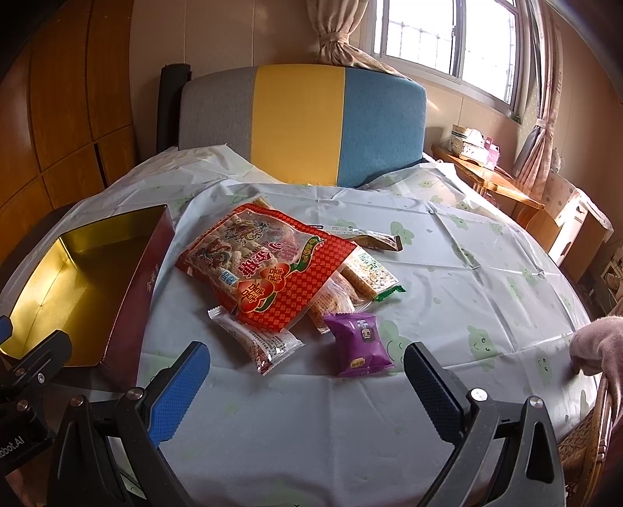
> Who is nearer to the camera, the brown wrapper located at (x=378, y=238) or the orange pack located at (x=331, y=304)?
orange pack
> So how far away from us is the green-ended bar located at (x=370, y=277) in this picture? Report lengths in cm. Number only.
27.6
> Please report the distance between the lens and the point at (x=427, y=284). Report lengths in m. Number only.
0.299
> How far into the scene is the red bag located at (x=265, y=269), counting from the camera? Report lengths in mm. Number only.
245
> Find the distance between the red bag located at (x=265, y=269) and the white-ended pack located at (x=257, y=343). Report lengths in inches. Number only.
3.1
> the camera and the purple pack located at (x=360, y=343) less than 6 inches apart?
No
